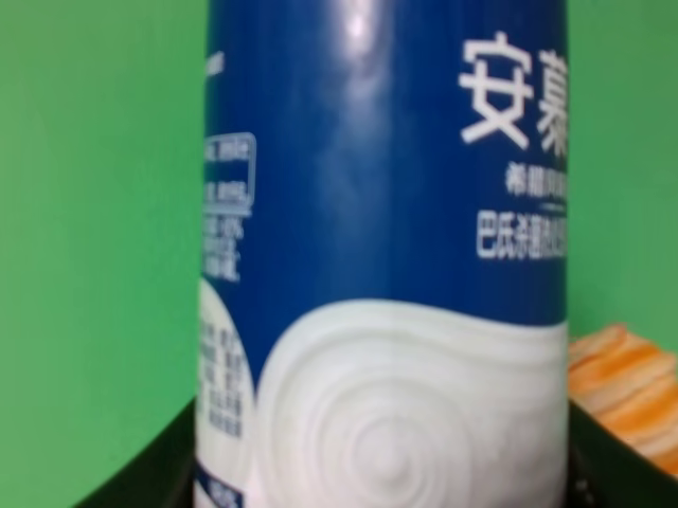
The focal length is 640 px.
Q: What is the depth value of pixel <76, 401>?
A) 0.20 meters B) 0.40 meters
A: A
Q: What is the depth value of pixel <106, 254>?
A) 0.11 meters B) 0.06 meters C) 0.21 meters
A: C
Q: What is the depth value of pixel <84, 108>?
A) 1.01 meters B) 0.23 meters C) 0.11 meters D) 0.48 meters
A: B
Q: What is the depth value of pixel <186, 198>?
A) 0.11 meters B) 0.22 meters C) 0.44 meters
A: B
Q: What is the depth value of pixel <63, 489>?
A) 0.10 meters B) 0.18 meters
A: B
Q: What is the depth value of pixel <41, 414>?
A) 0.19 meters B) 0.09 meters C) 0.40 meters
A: A
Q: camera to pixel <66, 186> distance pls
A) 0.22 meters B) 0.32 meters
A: A
